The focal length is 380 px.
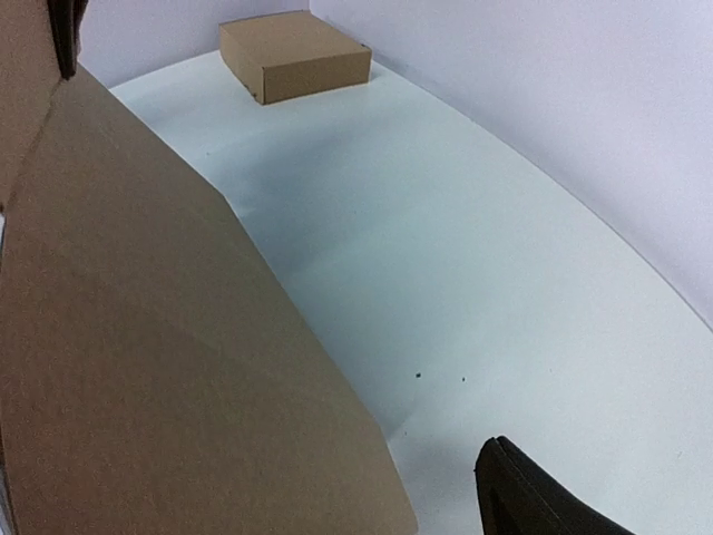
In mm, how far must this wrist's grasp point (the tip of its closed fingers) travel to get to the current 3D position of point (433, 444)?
206

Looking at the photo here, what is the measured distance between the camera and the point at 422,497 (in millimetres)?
245

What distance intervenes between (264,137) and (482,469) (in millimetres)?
474

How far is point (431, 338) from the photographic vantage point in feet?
1.06

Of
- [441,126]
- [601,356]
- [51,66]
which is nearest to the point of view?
[51,66]

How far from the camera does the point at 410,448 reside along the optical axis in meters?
0.27

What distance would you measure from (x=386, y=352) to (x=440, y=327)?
0.06 metres

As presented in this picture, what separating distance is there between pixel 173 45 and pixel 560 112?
0.70 meters

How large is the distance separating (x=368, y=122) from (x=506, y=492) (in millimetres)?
513

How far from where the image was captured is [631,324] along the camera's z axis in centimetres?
34.4

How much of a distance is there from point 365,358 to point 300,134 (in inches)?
12.61

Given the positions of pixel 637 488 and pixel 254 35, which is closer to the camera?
pixel 637 488

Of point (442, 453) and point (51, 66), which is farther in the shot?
point (442, 453)

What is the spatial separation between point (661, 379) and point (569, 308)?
0.14m

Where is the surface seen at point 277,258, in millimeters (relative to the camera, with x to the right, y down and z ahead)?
(-68, -10, 366)

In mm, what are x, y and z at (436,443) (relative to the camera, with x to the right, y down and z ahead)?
(68, 135, 270)

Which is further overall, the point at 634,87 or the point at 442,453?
the point at 634,87

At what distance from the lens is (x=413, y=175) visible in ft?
1.48

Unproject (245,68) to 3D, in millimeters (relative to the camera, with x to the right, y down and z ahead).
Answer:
(-164, -319, 541)

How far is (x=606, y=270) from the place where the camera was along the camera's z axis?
1.273ft

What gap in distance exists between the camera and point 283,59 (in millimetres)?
503

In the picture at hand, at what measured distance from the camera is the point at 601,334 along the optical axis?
0.34 metres

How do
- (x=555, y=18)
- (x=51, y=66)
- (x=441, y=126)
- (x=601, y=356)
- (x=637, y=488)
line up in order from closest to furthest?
1. (x=51, y=66)
2. (x=637, y=488)
3. (x=601, y=356)
4. (x=555, y=18)
5. (x=441, y=126)

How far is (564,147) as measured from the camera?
0.47 metres

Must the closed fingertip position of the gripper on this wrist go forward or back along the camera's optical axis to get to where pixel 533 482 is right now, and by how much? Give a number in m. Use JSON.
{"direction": "back", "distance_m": 0.026}

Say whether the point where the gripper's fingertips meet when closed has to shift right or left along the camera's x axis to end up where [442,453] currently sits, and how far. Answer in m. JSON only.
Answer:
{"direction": "right", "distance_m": 0.073}

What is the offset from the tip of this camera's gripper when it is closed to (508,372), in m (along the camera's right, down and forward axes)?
(0.141, 0.040, 0.215)
